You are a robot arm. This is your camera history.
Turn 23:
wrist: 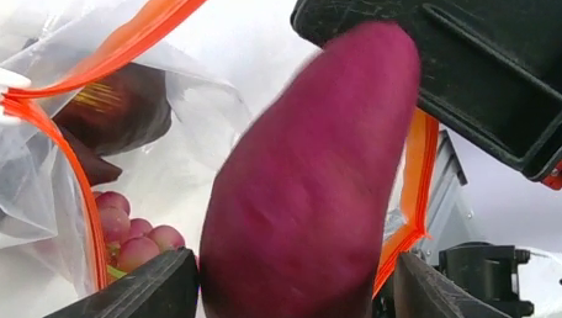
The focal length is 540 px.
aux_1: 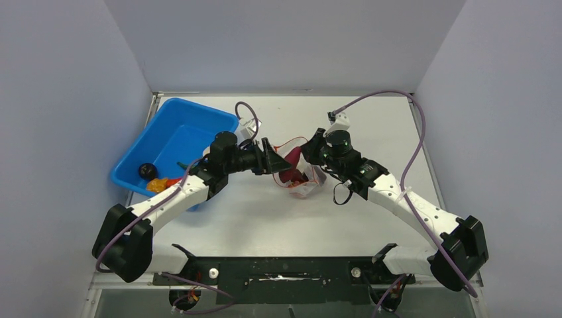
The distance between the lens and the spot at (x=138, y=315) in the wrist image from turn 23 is 103 mm.
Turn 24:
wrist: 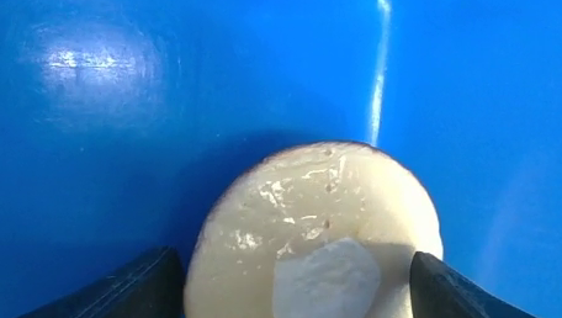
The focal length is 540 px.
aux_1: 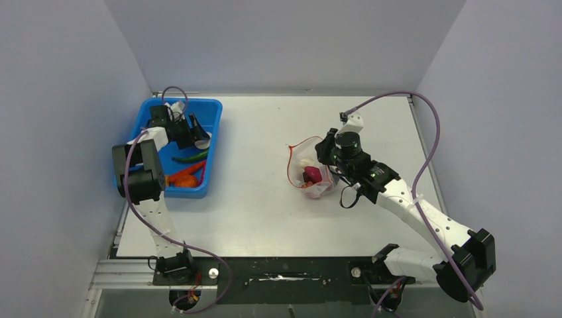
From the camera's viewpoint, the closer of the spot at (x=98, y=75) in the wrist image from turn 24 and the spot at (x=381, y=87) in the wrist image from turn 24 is the spot at (x=98, y=75) in the wrist image from turn 24.
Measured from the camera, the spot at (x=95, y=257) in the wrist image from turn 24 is 146 mm away.
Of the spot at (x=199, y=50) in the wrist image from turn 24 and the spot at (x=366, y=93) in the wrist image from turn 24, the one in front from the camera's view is the spot at (x=199, y=50) in the wrist image from turn 24.
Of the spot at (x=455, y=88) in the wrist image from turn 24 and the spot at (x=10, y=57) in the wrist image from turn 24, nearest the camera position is the spot at (x=10, y=57) in the wrist image from turn 24.
